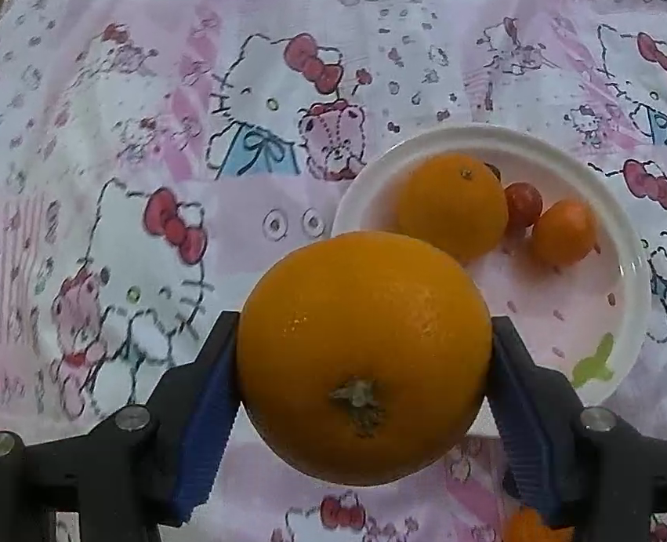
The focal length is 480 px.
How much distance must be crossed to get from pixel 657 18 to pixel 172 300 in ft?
1.62

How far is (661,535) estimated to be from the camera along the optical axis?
20.6 cm

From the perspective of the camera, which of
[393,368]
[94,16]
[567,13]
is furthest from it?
[567,13]

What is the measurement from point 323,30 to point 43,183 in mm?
239

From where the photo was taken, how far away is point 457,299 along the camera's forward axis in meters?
0.10

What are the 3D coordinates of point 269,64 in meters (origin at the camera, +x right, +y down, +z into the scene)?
(-0.048, -0.147, 0.323)

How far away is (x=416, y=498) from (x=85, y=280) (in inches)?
8.48

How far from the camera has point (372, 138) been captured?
1.005 feet

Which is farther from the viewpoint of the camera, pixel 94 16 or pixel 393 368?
pixel 94 16

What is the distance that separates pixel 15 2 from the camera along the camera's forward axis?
274mm

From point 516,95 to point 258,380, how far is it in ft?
1.02

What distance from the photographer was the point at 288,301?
0.327 ft

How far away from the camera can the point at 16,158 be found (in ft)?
0.97

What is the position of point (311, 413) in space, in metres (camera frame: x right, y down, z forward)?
(-0.005, 0.029, 0.095)

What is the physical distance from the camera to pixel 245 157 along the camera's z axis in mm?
292

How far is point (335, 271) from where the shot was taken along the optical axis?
0.10 m

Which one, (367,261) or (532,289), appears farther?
(532,289)

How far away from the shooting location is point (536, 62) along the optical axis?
1.107ft

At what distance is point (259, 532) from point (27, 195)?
265mm

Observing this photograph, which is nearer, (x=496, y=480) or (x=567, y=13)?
(x=496, y=480)

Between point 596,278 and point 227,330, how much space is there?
0.26m

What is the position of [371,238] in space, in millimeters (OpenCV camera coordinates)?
(9, -7, 109)

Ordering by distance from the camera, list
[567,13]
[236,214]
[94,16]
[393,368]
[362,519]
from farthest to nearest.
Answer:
[567,13], [94,16], [236,214], [362,519], [393,368]
